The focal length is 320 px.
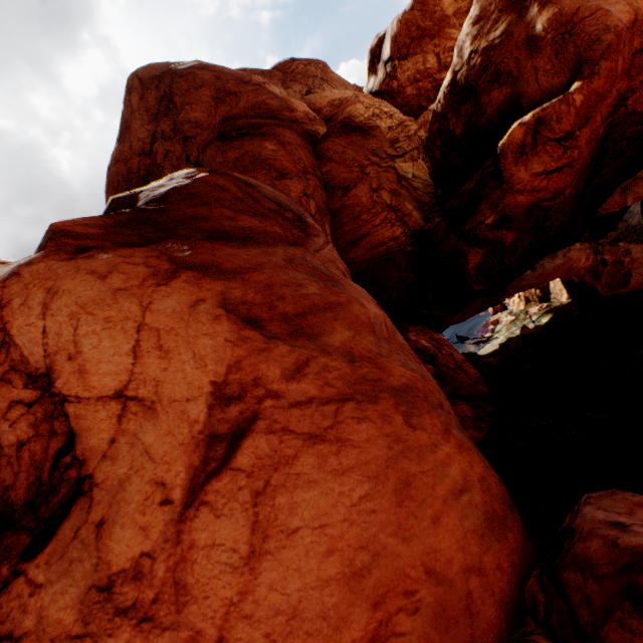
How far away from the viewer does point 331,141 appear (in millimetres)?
21109

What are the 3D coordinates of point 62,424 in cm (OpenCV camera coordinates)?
(-529, 210, 657)

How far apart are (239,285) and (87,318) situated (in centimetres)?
335

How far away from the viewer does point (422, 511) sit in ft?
21.0

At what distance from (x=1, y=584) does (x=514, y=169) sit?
772 inches

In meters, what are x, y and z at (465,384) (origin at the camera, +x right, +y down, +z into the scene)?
(6.92, 3.02, 15.44)

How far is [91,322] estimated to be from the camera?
7.08 m

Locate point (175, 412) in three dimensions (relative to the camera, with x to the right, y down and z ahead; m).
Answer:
(-3.01, 1.87, 6.63)

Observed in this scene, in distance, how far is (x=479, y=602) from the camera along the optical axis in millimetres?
5965

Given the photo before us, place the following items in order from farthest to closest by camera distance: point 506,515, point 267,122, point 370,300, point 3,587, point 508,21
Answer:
point 267,122, point 508,21, point 370,300, point 506,515, point 3,587

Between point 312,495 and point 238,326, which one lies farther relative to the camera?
point 238,326

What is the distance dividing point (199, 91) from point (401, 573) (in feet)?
87.4

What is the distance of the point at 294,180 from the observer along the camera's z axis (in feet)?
61.3

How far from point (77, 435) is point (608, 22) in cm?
2091

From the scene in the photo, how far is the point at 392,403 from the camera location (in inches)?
292

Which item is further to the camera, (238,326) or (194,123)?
(194,123)

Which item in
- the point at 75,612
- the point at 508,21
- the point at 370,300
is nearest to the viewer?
the point at 75,612

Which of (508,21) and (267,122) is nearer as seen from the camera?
(508,21)

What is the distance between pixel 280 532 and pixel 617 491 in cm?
804

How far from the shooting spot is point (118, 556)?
530 centimetres

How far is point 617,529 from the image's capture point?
20.1 ft

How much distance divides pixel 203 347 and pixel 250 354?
3.37 feet

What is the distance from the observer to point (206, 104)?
67.9 ft
